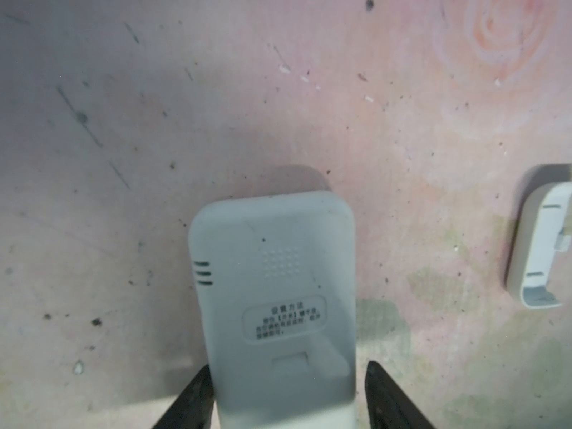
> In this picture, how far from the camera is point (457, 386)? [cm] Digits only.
12.2
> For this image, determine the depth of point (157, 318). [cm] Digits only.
8.6
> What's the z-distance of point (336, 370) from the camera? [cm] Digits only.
7.8
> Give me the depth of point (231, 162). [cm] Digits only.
8.3
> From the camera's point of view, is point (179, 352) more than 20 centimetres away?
No.
